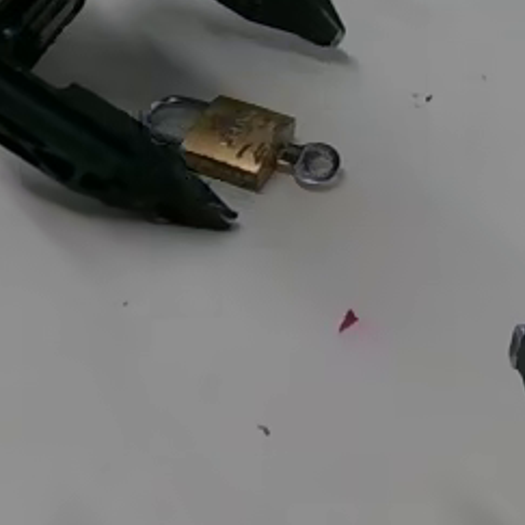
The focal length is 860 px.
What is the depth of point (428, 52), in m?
0.25
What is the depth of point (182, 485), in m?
0.17
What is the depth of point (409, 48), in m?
0.25
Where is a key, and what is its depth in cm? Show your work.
Position in the image: (234, 141)
Edge pixels: (144, 115), (339, 173)
Span in the image = √((339 - 144)² + (173 - 115)²) = 203 px
Actual span ≈ 5.7 cm
Depth = focal length · actual span / span in the image = 860 · 5.7 / 203 = 24.1 cm
